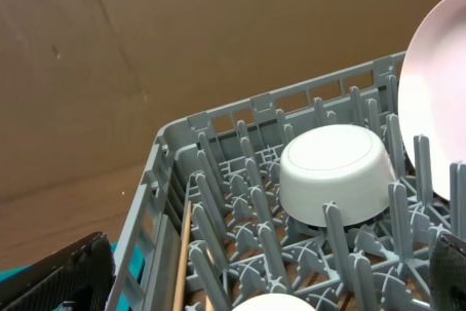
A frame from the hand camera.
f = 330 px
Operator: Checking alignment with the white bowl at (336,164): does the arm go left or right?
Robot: I'm going with right.
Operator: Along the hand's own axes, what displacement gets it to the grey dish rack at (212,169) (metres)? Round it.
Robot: The hand-frame displacement from the fingertips to the grey dish rack at (212,169) is 0.08 metres to the left, 0.17 metres down and 0.32 metres forward.
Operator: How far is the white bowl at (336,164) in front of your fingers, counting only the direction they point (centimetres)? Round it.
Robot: Around 18 centimetres to go.
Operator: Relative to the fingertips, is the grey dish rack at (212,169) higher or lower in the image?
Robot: The grey dish rack at (212,169) is higher in the image.
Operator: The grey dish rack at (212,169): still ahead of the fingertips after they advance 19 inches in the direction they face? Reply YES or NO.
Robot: NO
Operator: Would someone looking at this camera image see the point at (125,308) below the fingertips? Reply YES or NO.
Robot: YES.
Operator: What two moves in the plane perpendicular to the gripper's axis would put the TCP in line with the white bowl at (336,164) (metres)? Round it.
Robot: The alignment correction needed for the white bowl at (336,164) in the gripper's own frame is 0.06 metres to the right and 0.07 metres down.
